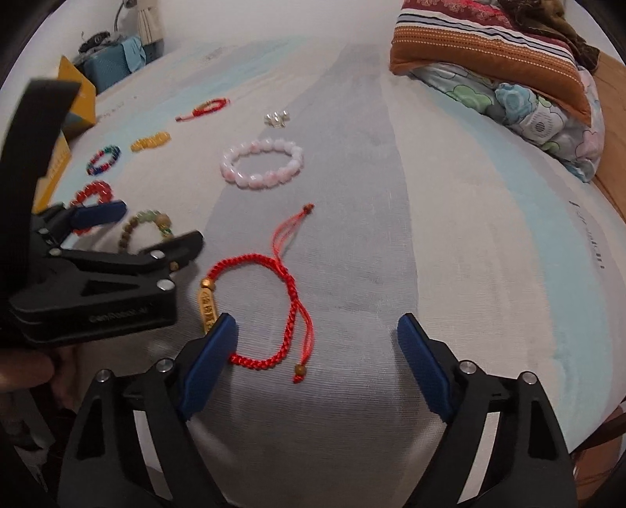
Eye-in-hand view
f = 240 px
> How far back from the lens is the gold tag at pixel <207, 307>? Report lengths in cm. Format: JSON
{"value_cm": 11.9}
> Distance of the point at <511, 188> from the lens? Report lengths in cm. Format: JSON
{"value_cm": 22.9}
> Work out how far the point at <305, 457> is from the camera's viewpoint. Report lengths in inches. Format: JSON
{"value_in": 3.3}
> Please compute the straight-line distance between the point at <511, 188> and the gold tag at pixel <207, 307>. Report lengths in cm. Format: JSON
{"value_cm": 34.8}
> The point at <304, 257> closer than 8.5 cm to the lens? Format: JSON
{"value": false}
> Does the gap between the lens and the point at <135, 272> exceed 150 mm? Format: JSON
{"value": false}
